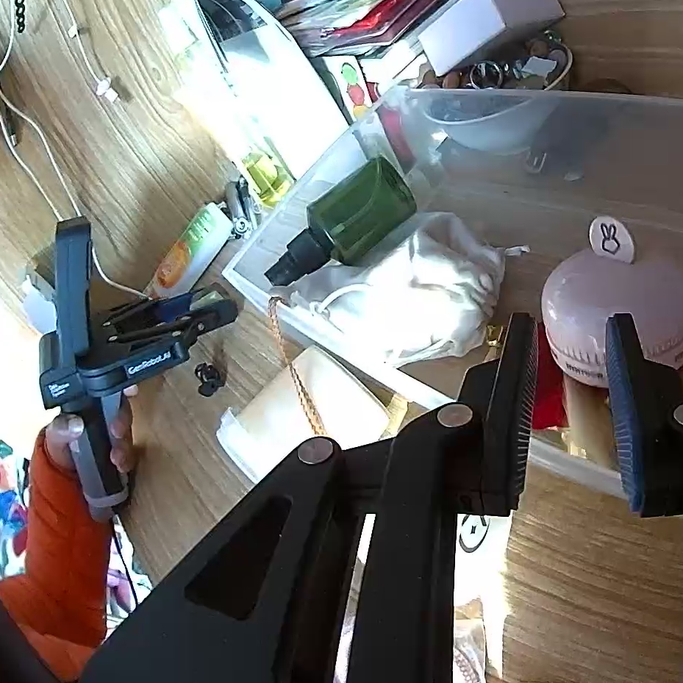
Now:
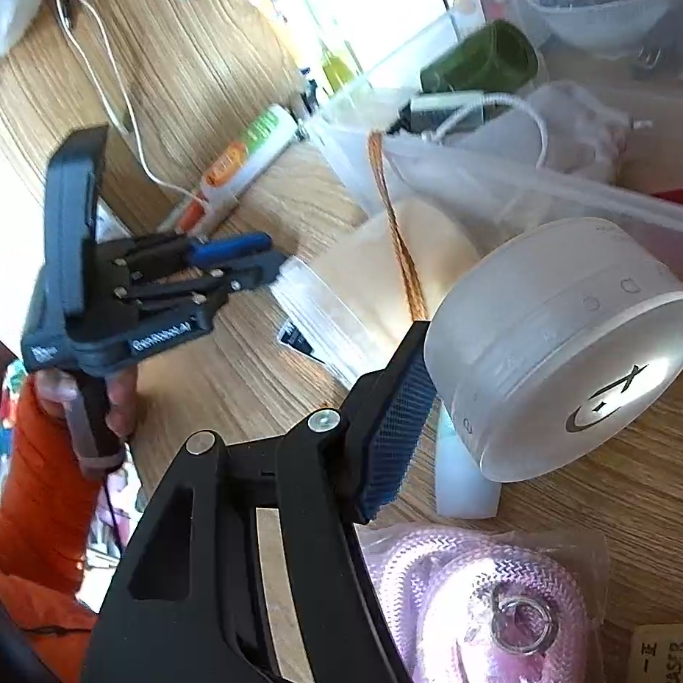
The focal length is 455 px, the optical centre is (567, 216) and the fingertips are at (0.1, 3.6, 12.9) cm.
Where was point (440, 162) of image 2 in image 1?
[326, 332]
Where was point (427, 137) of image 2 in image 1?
[314, 307]
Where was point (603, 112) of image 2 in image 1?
[476, 251]
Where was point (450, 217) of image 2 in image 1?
[345, 371]
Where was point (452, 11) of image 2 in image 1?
[354, 123]
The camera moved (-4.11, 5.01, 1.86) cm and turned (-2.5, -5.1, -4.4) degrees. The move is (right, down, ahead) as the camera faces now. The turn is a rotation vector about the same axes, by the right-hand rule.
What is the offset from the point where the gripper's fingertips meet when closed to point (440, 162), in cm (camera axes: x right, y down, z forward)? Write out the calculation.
Match in image 1: (326, 332)
Lens distortion: too large to triangulate
Depth by eye ≈ 14.0 cm
Right of the camera ≈ -4.1 cm
Down from the camera ≈ -1.7 cm
Offset = (right, down, depth) - fingertips = (-4.1, -1.7, 14.0) - (0.1, 3.6, 12.9) = (-4.2, -5.3, 1.1) cm
Would the fingertips close on that exact spot? no
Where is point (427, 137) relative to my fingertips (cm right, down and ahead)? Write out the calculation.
Match in image 1: (314, 307)
Lens distortion: too large to triangulate
Depth by eye ≈ 15.4 cm
Right of the camera ≈ -5.0 cm
Down from the camera ≈ -2.8 cm
Offset = (right, down, depth) - fingertips = (-5.0, -2.8, 15.4) - (0.1, 3.6, 12.9) = (-5.1, -6.4, 2.5) cm
Would the fingertips close on that exact spot? no
